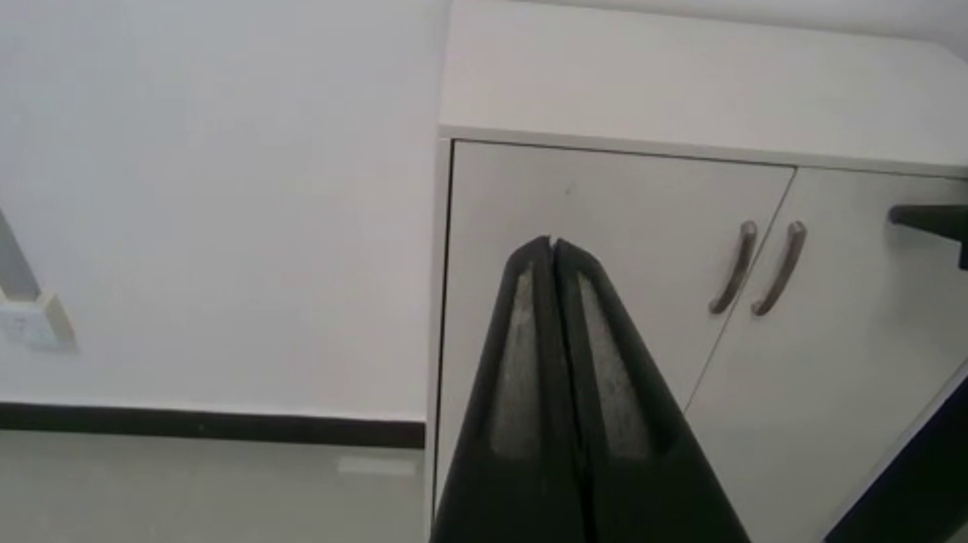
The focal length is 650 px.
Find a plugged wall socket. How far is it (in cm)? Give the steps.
Location: (34, 322)
Edges: (4, 332), (63, 317)
Apparent size = sqrt((63 - 4)**2 + (332 - 317)**2) = 61 px
True size ~ 7.5 cm
Depth = focal length * true size / apparent size = 650 * 7.5 / 61 = 79.9 cm
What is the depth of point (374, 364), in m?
0.86
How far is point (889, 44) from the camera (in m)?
0.57
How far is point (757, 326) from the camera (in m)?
0.49
